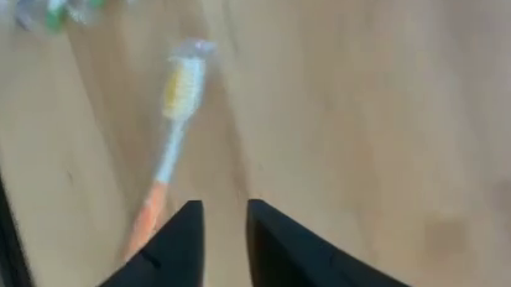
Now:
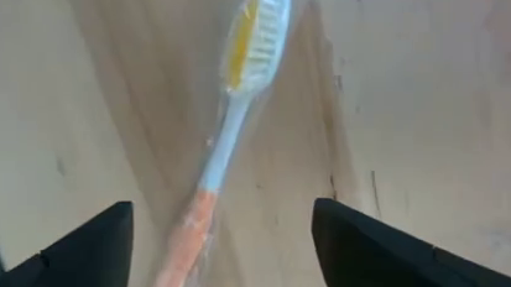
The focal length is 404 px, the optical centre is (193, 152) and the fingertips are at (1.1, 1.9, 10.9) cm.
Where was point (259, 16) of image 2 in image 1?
[184, 73]
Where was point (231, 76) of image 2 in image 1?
[168, 104]
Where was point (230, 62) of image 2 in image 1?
[167, 96]
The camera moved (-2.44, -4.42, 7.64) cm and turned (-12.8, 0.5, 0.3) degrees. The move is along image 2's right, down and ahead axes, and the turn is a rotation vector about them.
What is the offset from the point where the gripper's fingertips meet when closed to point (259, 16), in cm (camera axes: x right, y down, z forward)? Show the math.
Match in image 1: (184, 73)
Lens distortion: small
Corrected for the turn = (184, 73) rotated by (12.8, -0.5, -0.3) degrees = (179, -27)
Parallax in x = 179 − 259 = -80 px
Pixels from centre = 179 − 193 = -14 px
Depth = (focal length × move right − pixels from centre × move ahead) / parallax = (404 × (-2.44) − (-14) × 7.64) / (-80) = (-985.76 − (-106.96)) / (-80) = -878.8 / (-80) = 11.0 cm
Right of the camera = (x − centre x) × depth / focal length = (259 − 193) × 11.0 / 404 = 1.8 cm
Down from the camera = (y − centre y) × depth / focal length = (16 − 152) × 11.0 / 404 = -3.7 cm
Offset = (right, down, depth) − fingertips = (1.8, -3.7, 11.0) − (1.1, 1.9, 10.9) = (0.7, -5.6, 0.1) cm
Between the fingers? no
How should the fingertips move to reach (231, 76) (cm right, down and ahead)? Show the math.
Match in image 1: (168, 104)
Lens distortion: small
Corrected for the turn = (168, 104) rotated by (12.8, -0.5, -0.3) degrees = (162, 8)
Parallax in x = 162 − 231 = -69 px
Pixels from centre = 162 − 193 = -31 px
Depth = (focal length × move right − pixels from centre × move ahead) / parallax = (404 × (-2.44) − (-31) × 7.64) / (-69) = (-985.76 − (-236.84)) / (-69) = -748.92 / (-69) = 10.9 cm
Right of the camera = (x − centre x) × depth / focal length = (231 − 193) × 10.9 / 404 = 1.0 cm
Down from the camera = (y − centre y) × depth / focal length = (76 − 152) × 10.9 / 404 = -2.1 cm
Offset = (right, down, depth) − fingertips = (1.0, -2.1, 10.9) − (1.1, 1.9, 10.9) = (-0.1, -4.0, 0.0) cm
Between the fingers? no
